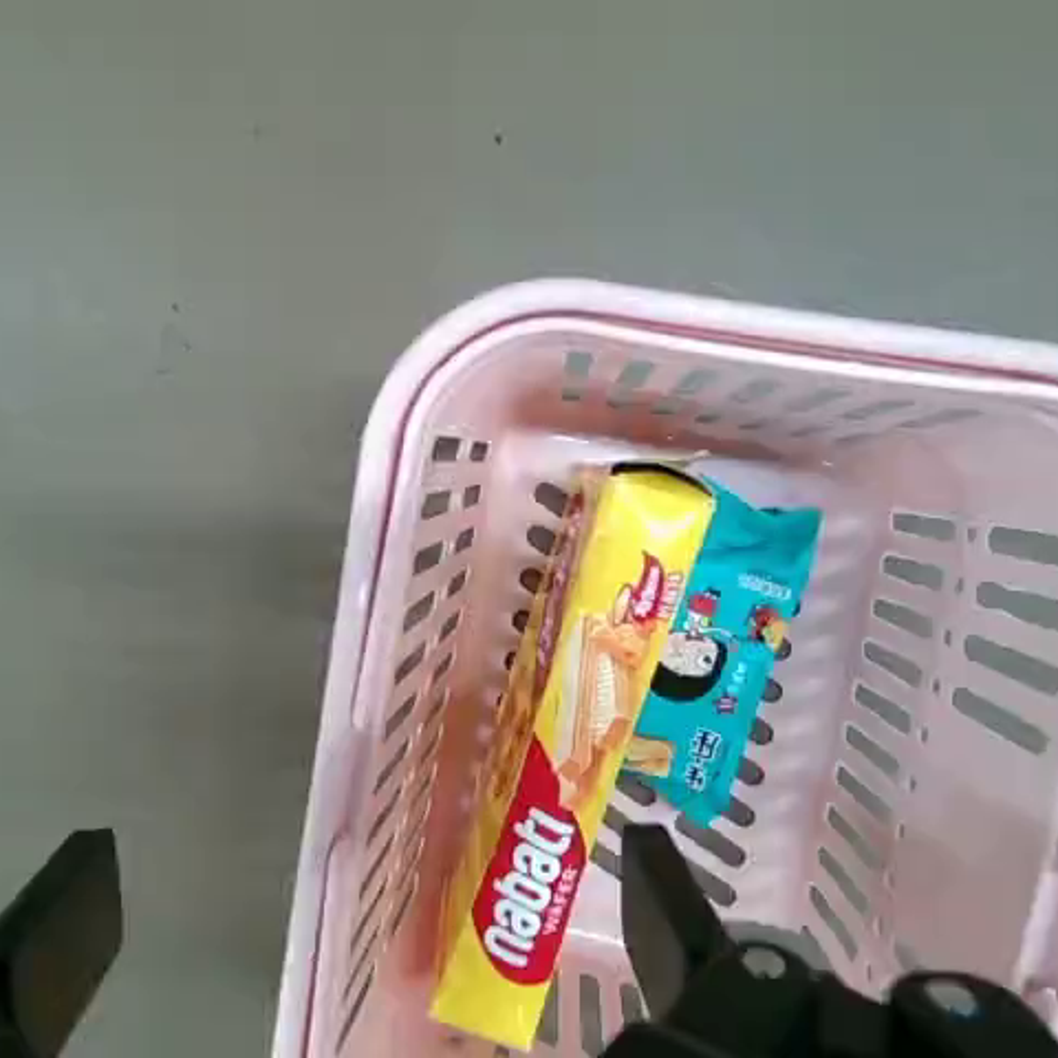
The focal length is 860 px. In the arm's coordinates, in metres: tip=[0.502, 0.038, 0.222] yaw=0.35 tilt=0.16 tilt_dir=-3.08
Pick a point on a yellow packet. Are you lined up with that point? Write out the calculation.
Yellow packet: pixel (633, 523)
Where the gripper would land: (480, 626)
Offset right in the picture ≈ 0.055 m
Offset up in the picture ≈ 0.049 m
Picture right, in the arm's axes = (cos(yaw), sin(yaw)) = (cos(0.35), sin(0.35)) = (0.939, 0.343)
Picture up, in the arm's axes = (-sin(yaw), cos(yaw)) = (-0.343, 0.939)
Move = offset right · picture right + offset up · picture up = 0.055 · (0.939, 0.343) + 0.049 · (-0.343, 0.939) = (0.035, 0.065) m
New position = tip + move = (0.502, 0.038) + (0.035, 0.065) = (0.537, 0.103) m
Distance to move = √(0.035² + 0.065²) = 0.074 m
Lined up (within 0.02 m)? 0.074 ≥ 0.02, so no
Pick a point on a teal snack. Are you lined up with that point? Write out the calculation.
Teal snack: pixel (737, 611)
Where the gripper would land: (480, 626)
Offset right in the picture ≈ 0.098 m
Offset up in the picture ≈ 0.013 m
Picture right, in the arm's axes = (cos(yaw), sin(yaw)) = (cos(0.35), sin(0.35)) = (0.939, 0.343)
Picture up, in the arm's axes = (-sin(yaw), cos(yaw)) = (-0.343, 0.939)
Move = offset right · picture right + offset up · picture up = 0.098 · (0.939, 0.343) + 0.013 · (-0.343, 0.939) = (0.088, 0.046) m
New position = tip + move = (0.502, 0.038) + (0.088, 0.046) = (0.590, 0.084) m
Distance to move = √(0.088² + 0.046²) = 0.099 m
Lined up (within 0.02 m)? 0.099 ≥ 0.02, so no
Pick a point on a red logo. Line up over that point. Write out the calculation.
Red logo: pixel (521, 909)
Where the gripper would land: (480, 626)
Offset right in the picture ≈ 0.021 m
Offset up in the picture ≈ -0.077 m
Picture right, in the arm's axes = (cos(yaw), sin(yaw)) = (cos(0.35), sin(0.35)) = (0.939, 0.343)
Picture up, in the arm's axes = (-sin(yaw), cos(yaw)) = (-0.343, 0.939)
Move = offset right · picture right + offset up · picture up = 0.021 · (0.939, 0.343) + (-0.077) · (-0.343, 0.939) = (0.046, -0.065) m
New position = tip + move = (0.502, 0.038) + (0.046, -0.065) = (0.548, -0.027) m
Distance to move = √(0.046² + (-0.065)²) = 0.080 m
Lined up before moving (within 0.02 m)? 0.080 ≥ 0.02, so no
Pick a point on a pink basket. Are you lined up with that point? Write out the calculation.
Pink basket: pixel (922, 816)
Where the gripper would land: (480, 626)
Offset right in the picture ≈ 0.146 m
Offset up in the picture ≈ -0.045 m
Picture right, in the arm's axes = (cos(yaw), sin(yaw)) = (cos(0.35), sin(0.35)) = (0.939, 0.343)
Picture up, in the arm's axes = (-sin(yaw), cos(yaw)) = (-0.343, 0.939)
Move = offset right · picture right + offset up · picture up = 0.146 · (0.939, 0.343) + (-0.045) · (-0.343, 0.939) = (0.153, 0.008) m
New position = tip + move = (0.502, 0.038) + (0.153, 0.008) = (0.655, 0.046) m
Distance to move = √(0.153² + 0.008²) = 0.153 m
Lined up (within 0.02 m)? 0.153 ≥ 0.02, so no
